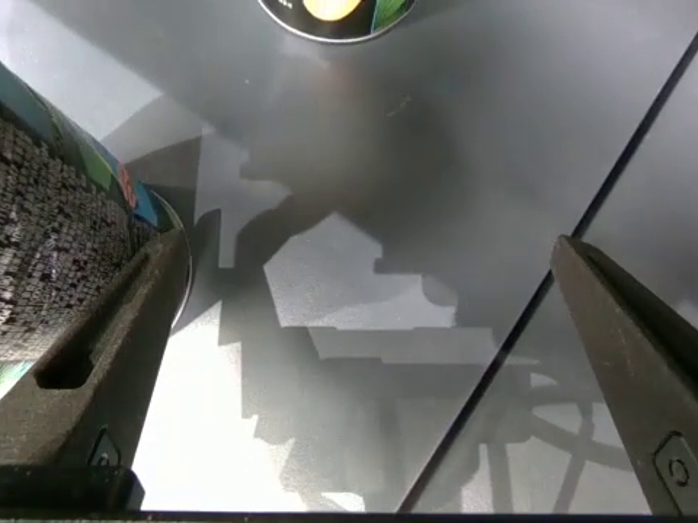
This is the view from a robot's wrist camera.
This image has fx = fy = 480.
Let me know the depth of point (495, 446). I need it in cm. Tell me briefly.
It's 15.9 centimeters away.
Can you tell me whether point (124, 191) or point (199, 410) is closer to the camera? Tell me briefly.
Point (124, 191), it seems.
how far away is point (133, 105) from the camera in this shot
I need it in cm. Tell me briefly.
Roughly 17.8 centimeters from the viewpoint.
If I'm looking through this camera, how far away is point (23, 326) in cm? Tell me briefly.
Its depth is about 8.1 centimeters.
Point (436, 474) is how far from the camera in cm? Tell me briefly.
It's roughly 15.7 centimeters from the lens.
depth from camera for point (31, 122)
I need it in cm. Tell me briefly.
It's 7.1 centimeters away.
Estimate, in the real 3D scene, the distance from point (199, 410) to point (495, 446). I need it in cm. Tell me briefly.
They're about 9.9 centimeters apart.
